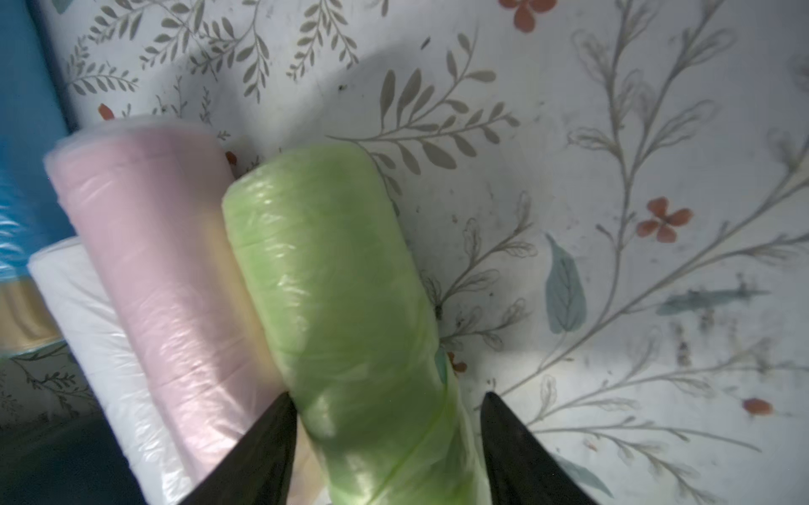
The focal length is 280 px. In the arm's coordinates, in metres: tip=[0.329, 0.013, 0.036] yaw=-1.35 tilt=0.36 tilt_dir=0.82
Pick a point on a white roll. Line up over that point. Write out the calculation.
White roll: pixel (63, 272)
Where the gripper would land: (407, 362)
Error right in the picture ≈ -0.119 m
Error up in the picture ≈ 0.040 m
Picture right, in the arm's axes = (cos(yaw), sin(yaw)) = (cos(-1.35), sin(-1.35)) = (0.219, -0.976)
Picture up, in the arm's axes = (-sin(yaw), cos(yaw)) = (0.976, 0.219)
Move = error right · picture right + error up · picture up = -0.119 · (0.219, -0.976) + 0.040 · (0.976, 0.219) = (0.013, 0.125) m
New position = tip + move = (0.329, 0.013) + (0.013, 0.125) = (0.342, 0.138) m
Distance to move = √(0.013² + 0.125²) = 0.126 m
Already lined up (within 0.02 m)? 0.126 ≥ 0.02, so no
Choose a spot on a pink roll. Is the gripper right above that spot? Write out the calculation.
Pink roll: pixel (141, 177)
Where the gripper would land: (407, 362)
Error right in the picture ≈ -0.072 m
Error up in the picture ≈ 0.071 m
Picture right, in the arm's axes = (cos(yaw), sin(yaw)) = (cos(-1.35), sin(-1.35)) = (0.219, -0.976)
Picture up, in the arm's axes = (-sin(yaw), cos(yaw)) = (0.976, 0.219)
Move = error right · picture right + error up · picture up = -0.072 · (0.219, -0.976) + 0.071 · (0.976, 0.219) = (0.054, 0.086) m
New position = tip + move = (0.329, 0.013) + (0.054, 0.086) = (0.383, 0.099) m
Distance to move = √(0.054² + 0.086²) = 0.102 m
Lined up (within 0.02 m)? 0.102 ≥ 0.02, so no
